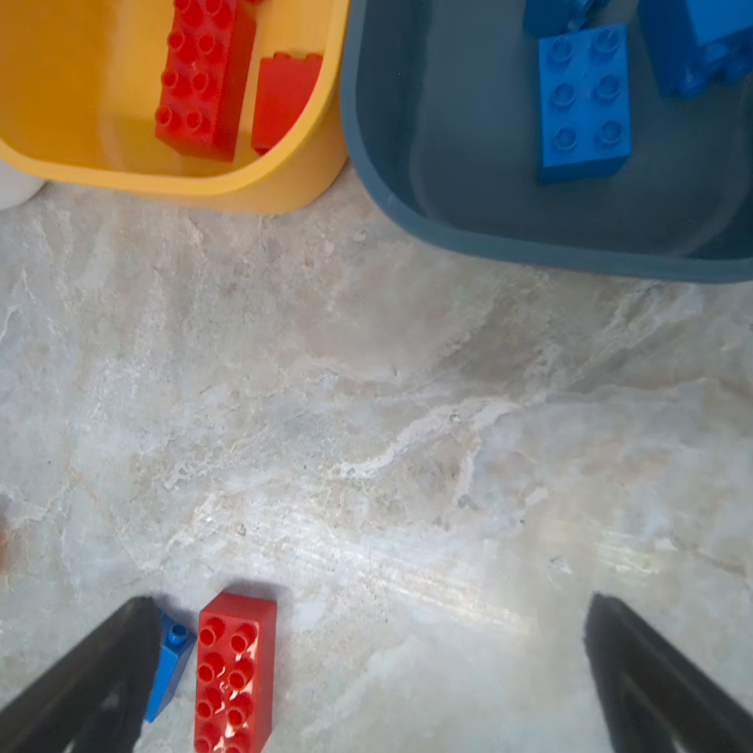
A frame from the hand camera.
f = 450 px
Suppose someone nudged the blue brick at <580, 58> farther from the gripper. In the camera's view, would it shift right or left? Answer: Right
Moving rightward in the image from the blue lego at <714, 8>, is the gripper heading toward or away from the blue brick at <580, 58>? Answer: Away from
